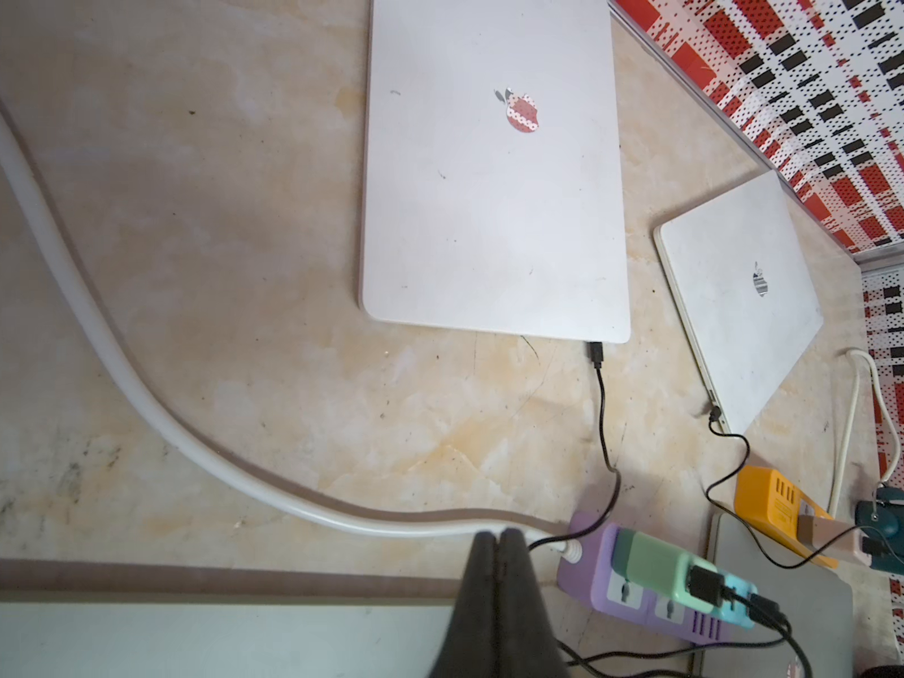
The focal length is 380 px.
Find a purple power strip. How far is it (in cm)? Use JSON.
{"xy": [589, 580], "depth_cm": 23.7}
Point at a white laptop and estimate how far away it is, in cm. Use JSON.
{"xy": [495, 231], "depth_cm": 25.1}
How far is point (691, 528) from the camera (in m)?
0.340
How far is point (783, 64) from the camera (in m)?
0.471
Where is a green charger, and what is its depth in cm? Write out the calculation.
Position in the image: (650, 561)
Opposite edges: (656, 591), (676, 546)
Apparent span = √((676 − 656)² + (591 − 546)²) = 49 px
Actual span ≈ 2.7 cm
Depth = focal length × actual span / apparent span = 380 × 2.7 / 49 = 20.9 cm
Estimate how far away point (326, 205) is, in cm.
20.9
